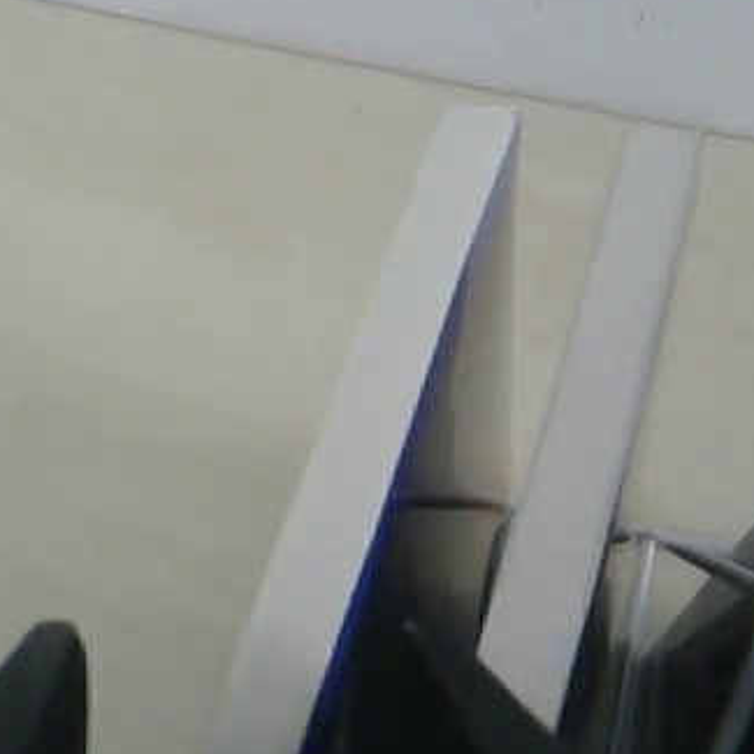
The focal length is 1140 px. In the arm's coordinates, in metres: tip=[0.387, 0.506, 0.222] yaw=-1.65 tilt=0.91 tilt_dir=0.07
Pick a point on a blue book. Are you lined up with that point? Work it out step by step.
Blue book: at (314, 541)
Spot straight below the gripper: (260, 739)
Offset right in the picture ~ 0.006 m
Offset up in the picture ~ 0.025 m
Picture right, in the arm's axes = (cos(yaw), sin(yaw)) = (cos(-1.65), sin(-1.65)) = (-0.079, -0.997)
Picture up, in the arm's axes = (-sin(yaw), cos(yaw)) = (0.997, -0.079)
Move = offset right * picture right + offset up * picture up = 0.006 * (-0.079, -0.997) + 0.025 * (0.997, -0.079) = (0.024, -0.008) m
Target = tip + move = (0.387, 0.506) + (0.024, -0.008) = (0.411, 0.498) m
Length of the move = sqrt(0.024**2 + (-0.008)**2) = 0.025 m
Lined up (within 0.02 m)? 0.025 >= 0.02, so no
